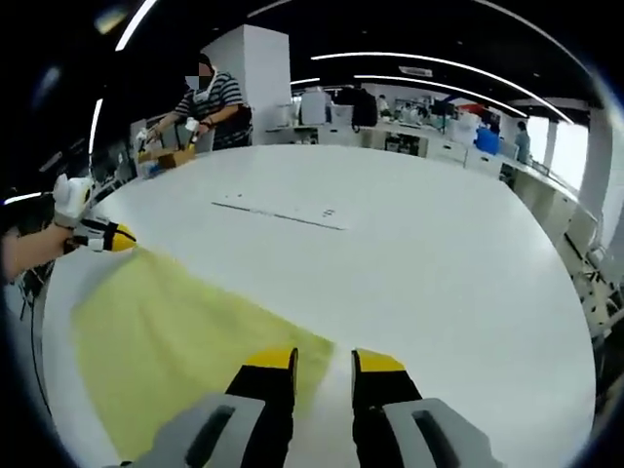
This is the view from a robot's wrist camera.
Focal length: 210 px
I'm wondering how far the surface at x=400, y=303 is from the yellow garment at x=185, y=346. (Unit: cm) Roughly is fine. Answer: about 20 centimeters
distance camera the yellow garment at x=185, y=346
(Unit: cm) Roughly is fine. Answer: about 13 centimeters
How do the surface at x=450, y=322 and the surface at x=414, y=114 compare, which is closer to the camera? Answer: the surface at x=450, y=322
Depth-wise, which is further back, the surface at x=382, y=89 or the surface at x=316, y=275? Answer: the surface at x=382, y=89
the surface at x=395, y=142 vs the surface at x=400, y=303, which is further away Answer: the surface at x=395, y=142
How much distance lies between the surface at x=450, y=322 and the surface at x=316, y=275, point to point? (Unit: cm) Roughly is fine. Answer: about 14 centimeters
